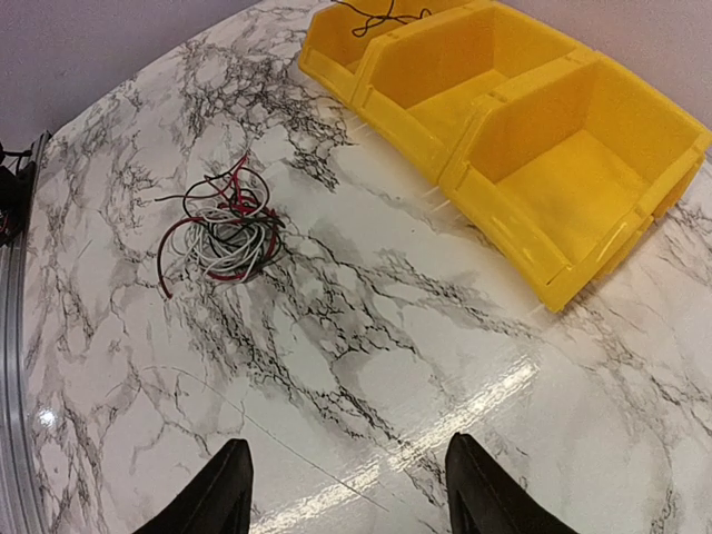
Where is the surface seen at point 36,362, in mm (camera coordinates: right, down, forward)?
(-329, 104, 305)

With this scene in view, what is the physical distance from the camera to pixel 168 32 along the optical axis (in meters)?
0.62

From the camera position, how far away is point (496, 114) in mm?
220

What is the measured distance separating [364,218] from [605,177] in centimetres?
20.6

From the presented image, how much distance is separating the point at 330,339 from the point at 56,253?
0.38 meters

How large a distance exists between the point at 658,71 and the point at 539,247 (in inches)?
11.42

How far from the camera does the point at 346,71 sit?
1.075 feet

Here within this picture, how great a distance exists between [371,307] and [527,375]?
11.3 centimetres

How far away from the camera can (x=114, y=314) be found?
30.7 centimetres

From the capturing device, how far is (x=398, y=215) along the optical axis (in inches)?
11.43

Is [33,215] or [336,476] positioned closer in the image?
[336,476]

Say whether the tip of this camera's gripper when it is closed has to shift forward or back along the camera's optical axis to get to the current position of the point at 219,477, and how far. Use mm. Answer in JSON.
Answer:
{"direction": "back", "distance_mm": 22}

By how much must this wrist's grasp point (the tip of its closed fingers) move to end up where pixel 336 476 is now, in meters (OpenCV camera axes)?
(-0.007, 0.076, 0.114)

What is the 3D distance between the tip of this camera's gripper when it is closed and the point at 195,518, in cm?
4.7

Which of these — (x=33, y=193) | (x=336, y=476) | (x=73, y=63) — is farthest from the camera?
(x=73, y=63)

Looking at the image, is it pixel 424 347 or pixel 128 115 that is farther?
pixel 128 115

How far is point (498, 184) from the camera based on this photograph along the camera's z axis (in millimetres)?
279

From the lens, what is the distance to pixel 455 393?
217 millimetres

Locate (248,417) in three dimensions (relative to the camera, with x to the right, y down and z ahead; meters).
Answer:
(-0.066, 0.102, 0.237)

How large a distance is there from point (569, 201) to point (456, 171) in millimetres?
100

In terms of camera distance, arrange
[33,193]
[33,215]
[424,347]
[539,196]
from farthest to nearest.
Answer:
[33,193], [33,215], [539,196], [424,347]

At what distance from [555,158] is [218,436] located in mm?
335

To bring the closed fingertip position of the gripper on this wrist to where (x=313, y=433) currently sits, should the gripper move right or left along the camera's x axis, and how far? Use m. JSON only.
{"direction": "left", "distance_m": 0.022}

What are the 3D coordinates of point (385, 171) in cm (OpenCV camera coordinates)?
(3.2, -7.7, 31.5)

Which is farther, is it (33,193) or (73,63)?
(73,63)

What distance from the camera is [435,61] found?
31.5 centimetres

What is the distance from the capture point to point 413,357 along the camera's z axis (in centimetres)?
23.5
